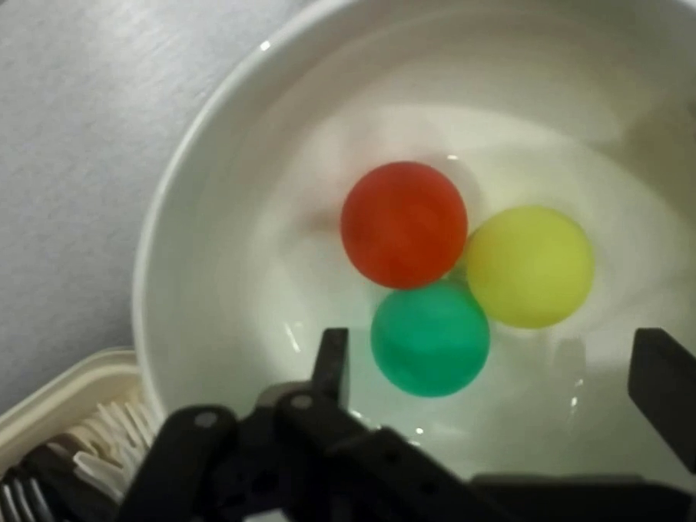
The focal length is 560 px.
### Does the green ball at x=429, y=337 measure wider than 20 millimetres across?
yes

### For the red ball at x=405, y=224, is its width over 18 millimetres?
yes

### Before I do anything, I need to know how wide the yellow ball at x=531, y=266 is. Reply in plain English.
Just about 42 millimetres.

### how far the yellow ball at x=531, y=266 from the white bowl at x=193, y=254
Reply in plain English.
Straight line: 103 millimetres.

